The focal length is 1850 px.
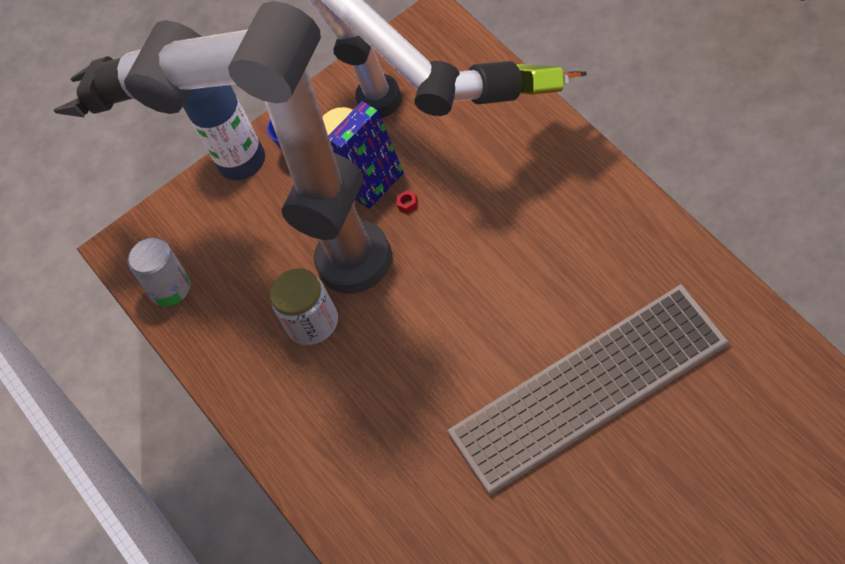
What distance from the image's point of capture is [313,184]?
2.831 metres

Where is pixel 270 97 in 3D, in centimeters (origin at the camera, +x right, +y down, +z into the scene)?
(-21.4, -26.0, 260.8)

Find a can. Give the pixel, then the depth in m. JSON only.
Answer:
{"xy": [158, 271], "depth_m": 3.043}

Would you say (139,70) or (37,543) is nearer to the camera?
(139,70)

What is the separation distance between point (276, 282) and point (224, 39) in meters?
0.472

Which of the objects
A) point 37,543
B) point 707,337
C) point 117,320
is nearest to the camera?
point 707,337

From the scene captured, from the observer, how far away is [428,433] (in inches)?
113.50

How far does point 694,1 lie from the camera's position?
4.213 meters

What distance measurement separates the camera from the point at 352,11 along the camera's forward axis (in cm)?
290.5

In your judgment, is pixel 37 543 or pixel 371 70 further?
pixel 37 543

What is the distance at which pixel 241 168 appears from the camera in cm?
321.3

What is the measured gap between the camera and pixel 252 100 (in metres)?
4.368

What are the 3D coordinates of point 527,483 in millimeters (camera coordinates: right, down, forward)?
(159, 304, 2797)

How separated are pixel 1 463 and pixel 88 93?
4.469 ft

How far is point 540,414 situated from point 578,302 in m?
0.212

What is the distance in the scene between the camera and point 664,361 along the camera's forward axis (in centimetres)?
283.5

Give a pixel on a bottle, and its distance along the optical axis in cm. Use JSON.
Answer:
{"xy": [225, 131], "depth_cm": 312.7}

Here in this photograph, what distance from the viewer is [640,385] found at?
2820mm

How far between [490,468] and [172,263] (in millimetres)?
657
